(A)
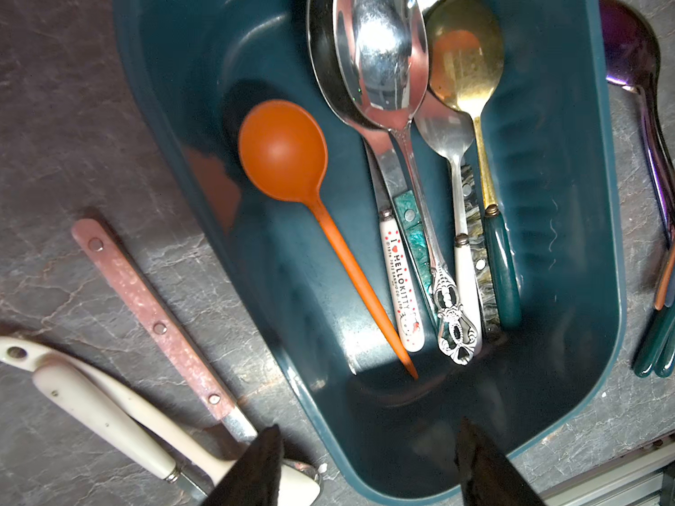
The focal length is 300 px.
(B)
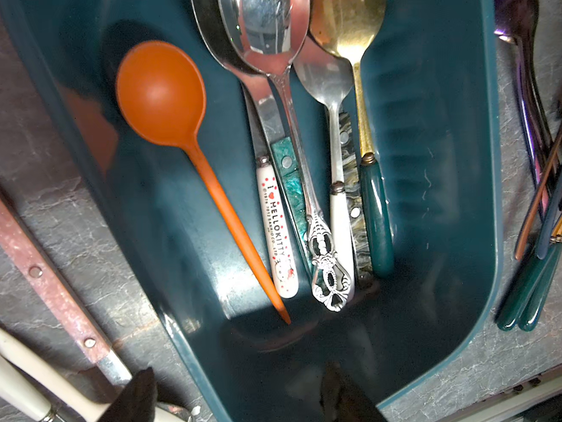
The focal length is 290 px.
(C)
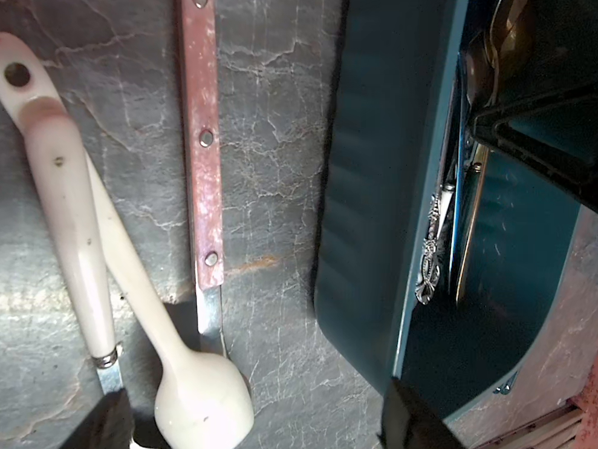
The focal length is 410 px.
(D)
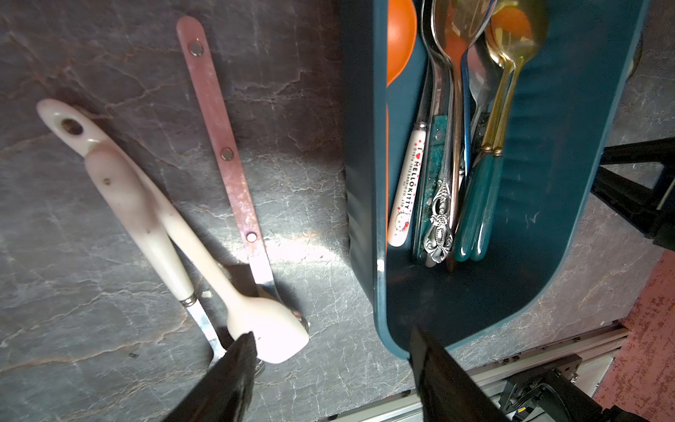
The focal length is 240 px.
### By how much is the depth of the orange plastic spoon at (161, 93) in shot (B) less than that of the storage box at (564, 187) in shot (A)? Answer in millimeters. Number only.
22

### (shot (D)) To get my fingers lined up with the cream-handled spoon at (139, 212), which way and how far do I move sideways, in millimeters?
left: 95

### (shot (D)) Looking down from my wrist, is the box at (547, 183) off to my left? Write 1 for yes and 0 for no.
0

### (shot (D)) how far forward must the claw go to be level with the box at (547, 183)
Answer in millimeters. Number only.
102

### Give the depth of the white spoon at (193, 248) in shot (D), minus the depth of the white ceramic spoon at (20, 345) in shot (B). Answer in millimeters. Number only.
-23

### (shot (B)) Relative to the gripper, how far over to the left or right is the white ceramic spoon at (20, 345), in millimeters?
left: 119

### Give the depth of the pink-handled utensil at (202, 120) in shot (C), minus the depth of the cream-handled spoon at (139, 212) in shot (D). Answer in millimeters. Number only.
35

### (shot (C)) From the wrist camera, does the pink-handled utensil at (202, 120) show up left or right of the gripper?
left

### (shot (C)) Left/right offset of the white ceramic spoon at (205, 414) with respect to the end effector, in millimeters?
left: 22

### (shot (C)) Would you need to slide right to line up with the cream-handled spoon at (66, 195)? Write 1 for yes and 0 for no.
0

